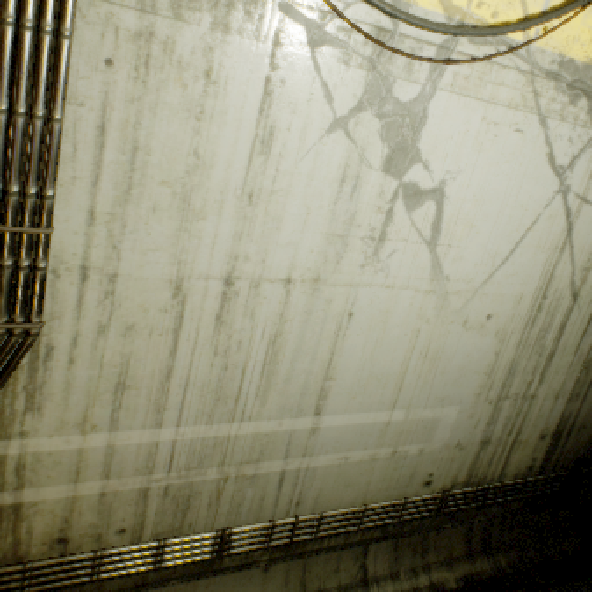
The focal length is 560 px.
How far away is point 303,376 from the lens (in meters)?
4.68

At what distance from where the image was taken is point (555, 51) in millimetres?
3814

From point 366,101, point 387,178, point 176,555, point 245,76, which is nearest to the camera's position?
point 245,76

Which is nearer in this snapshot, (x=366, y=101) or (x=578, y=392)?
(x=366, y=101)

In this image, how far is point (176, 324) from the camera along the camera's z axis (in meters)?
4.12

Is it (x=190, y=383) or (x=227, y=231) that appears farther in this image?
(x=190, y=383)

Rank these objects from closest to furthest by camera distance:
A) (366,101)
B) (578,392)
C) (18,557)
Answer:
(366,101)
(18,557)
(578,392)

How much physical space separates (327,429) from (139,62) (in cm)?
328

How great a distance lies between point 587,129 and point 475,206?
1203 mm

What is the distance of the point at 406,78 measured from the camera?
11.9 feet

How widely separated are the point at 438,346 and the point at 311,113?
245cm

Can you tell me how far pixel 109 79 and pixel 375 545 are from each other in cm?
502

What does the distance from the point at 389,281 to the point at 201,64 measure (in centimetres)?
215

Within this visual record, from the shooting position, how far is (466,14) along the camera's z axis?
350 cm

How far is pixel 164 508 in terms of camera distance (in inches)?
194

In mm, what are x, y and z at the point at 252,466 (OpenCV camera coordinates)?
(-304, 1360, 5001)

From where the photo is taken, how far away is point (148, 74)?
3.24m

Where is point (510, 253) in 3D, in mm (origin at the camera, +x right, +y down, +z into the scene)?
(1887, -367, 4684)

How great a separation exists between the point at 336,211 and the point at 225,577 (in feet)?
11.5

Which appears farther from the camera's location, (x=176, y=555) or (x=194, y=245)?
(x=176, y=555)

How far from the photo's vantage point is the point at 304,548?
5734 mm

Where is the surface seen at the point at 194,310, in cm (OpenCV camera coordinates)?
(-66, 7, 410)

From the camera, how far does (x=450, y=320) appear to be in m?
4.86
